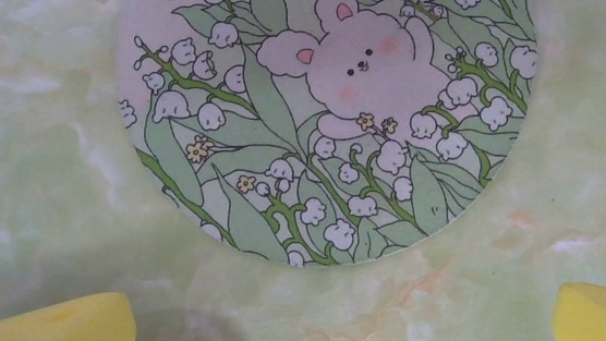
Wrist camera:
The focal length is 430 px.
Determine the lateral and vertical displacement of the end effector required to align it with the round rabbit-print coaster at pixel (331, 65) in the gripper's own frame. Reply in plain English. 0.1 in to the left and 1.0 in up.
After a 7 in push forward along its pointing axis, is the end effector still shy of the round rabbit-print coaster at pixel (331, 65)? True or false? false
